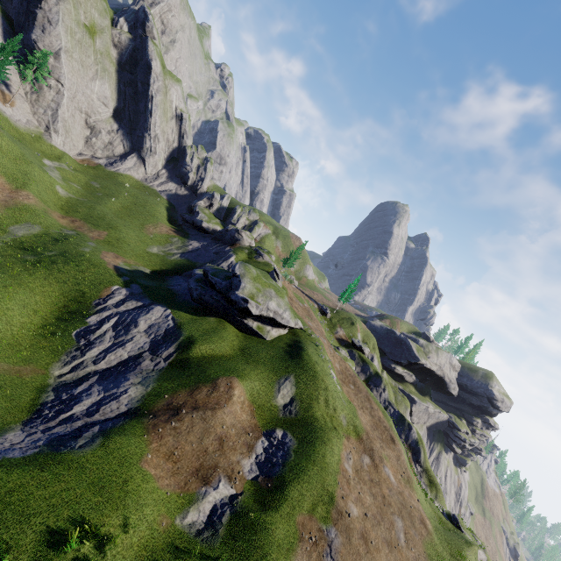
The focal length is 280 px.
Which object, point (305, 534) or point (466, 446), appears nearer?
point (305, 534)

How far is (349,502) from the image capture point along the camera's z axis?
21.0 metres

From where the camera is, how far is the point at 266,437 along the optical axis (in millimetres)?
23984

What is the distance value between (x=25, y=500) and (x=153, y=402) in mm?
9978

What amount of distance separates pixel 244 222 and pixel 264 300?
37651mm

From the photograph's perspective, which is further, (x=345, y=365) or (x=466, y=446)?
(x=466, y=446)

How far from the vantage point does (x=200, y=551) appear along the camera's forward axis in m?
14.6

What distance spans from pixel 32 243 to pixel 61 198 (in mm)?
16288

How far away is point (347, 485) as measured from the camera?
22.5 meters

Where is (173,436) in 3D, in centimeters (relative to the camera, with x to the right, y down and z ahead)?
(-770, 1123, 2012)

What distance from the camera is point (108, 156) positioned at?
65.3 metres

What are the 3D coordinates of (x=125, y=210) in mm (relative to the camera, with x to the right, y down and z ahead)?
(-30181, -13594, 54719)

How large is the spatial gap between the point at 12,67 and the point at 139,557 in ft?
259

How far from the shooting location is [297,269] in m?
76.5

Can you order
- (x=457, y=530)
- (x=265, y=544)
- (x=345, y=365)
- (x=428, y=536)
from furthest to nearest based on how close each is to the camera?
(x=345, y=365) → (x=457, y=530) → (x=428, y=536) → (x=265, y=544)

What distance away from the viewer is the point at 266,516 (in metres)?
17.3

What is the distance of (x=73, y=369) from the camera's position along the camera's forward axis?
25.4m

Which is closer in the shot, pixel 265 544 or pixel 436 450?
pixel 265 544

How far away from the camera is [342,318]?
6266cm

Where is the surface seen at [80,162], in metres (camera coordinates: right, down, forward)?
(-42.40, -24.96, 59.38)

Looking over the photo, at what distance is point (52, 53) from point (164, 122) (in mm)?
23292

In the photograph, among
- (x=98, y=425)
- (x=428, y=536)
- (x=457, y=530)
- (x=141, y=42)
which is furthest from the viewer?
(x=141, y=42)

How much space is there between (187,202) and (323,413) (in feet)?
198
